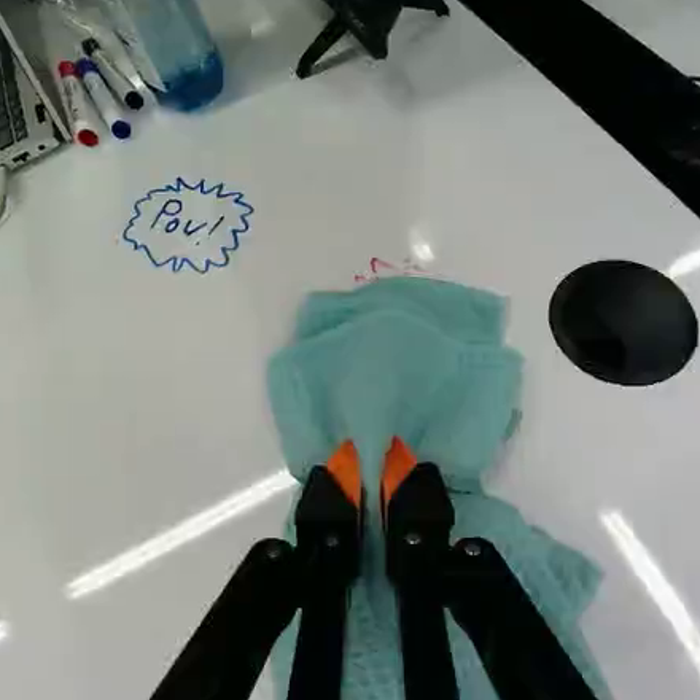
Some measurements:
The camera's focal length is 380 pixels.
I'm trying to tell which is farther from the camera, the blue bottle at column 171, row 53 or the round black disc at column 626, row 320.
the blue bottle
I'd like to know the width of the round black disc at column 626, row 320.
9.2 cm
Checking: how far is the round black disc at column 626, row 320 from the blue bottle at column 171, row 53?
40.4 cm
